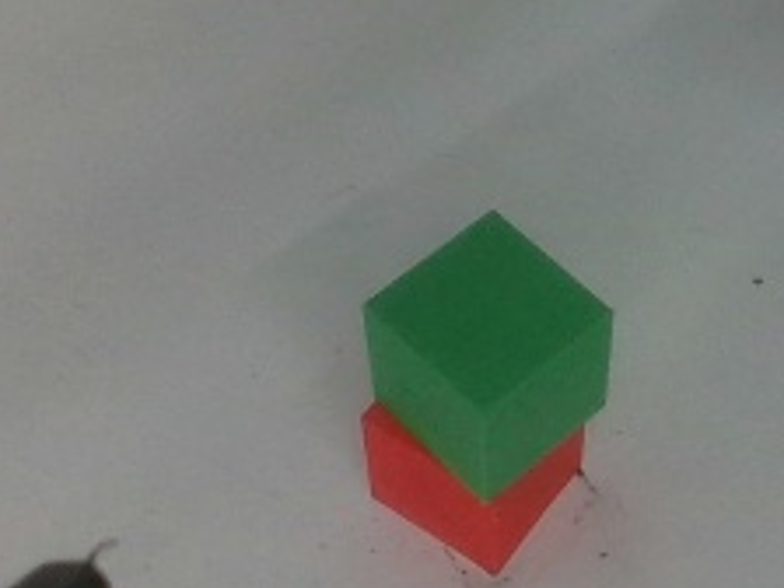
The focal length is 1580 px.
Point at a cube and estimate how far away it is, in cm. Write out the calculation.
Location: (491, 330)
Edge pixels: (409, 430), (565, 274)
Apparent span = sqrt((565 - 409)**2 + (430 - 274)**2) = 221 px
True span ~ 6.5 cm
Distance from the camera = focal length * true span / apparent span = 1580 * 6.5 / 221 = 46.5 cm
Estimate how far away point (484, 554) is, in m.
0.49
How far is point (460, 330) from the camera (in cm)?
43.2
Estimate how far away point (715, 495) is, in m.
0.51
